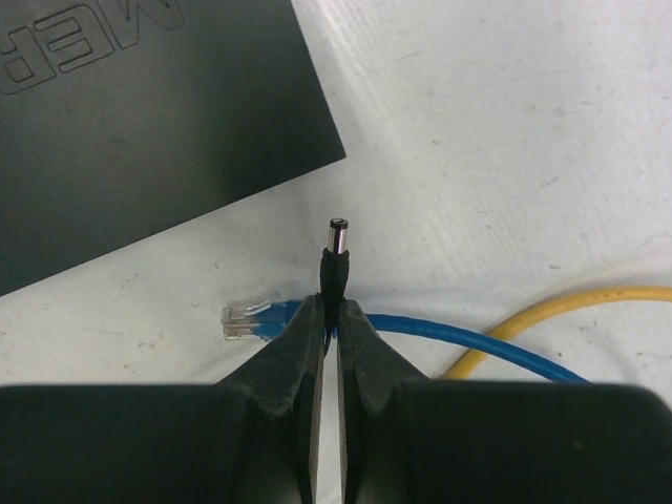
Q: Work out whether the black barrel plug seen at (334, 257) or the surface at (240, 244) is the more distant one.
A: surface at (240, 244)
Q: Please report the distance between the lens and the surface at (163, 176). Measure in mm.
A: 119
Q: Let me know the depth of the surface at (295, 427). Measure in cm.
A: 7
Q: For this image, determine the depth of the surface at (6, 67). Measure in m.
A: 0.10
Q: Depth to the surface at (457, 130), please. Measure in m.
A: 0.15
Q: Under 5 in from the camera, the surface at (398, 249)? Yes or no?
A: No.
